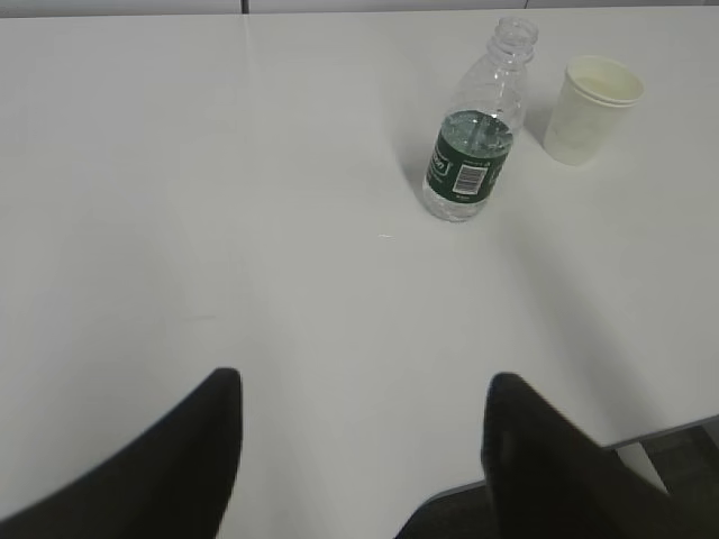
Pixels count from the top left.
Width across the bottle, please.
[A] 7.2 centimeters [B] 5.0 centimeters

[B]

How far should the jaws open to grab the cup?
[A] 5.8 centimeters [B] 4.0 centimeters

[A]

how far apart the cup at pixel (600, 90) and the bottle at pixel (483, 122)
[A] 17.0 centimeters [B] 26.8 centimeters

[A]

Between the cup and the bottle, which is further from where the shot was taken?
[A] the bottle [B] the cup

[B]

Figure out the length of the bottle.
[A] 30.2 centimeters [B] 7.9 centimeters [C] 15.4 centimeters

[C]

